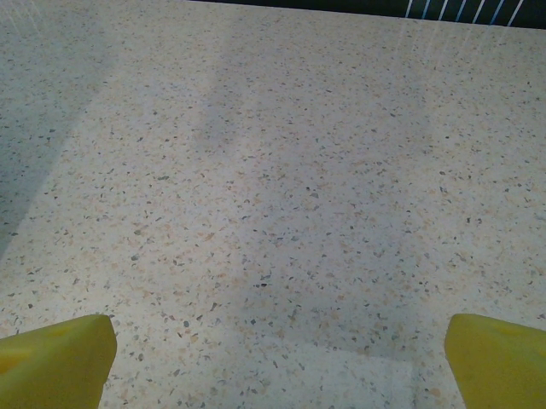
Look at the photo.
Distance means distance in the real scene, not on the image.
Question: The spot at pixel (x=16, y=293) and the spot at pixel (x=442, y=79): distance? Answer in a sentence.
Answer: The real-world distance between the spot at pixel (x=16, y=293) and the spot at pixel (x=442, y=79) is approximately 35.4 centimeters.

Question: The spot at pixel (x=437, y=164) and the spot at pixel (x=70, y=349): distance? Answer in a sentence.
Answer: The real-world distance between the spot at pixel (x=437, y=164) and the spot at pixel (x=70, y=349) is approximately 23.4 centimeters.

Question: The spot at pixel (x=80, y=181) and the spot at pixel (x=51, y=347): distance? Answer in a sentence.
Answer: The real-world distance between the spot at pixel (x=80, y=181) and the spot at pixel (x=51, y=347) is approximately 17.7 centimeters.

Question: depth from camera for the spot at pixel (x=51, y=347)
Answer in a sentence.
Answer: Seen from the camera, the spot at pixel (x=51, y=347) lies at a depth of 7.3 centimeters.

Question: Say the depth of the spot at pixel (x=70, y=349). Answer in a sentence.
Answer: The image puts the spot at pixel (x=70, y=349) at a depth of 7.6 centimeters.

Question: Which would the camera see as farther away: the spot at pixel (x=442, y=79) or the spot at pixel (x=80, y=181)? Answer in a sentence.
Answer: Between the spot at pixel (x=442, y=79) and the spot at pixel (x=80, y=181), the object deeper in the scene is the spot at pixel (x=442, y=79).

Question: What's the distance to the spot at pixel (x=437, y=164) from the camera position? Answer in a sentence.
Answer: From the lens, the spot at pixel (x=437, y=164) is about 23.3 centimeters away.

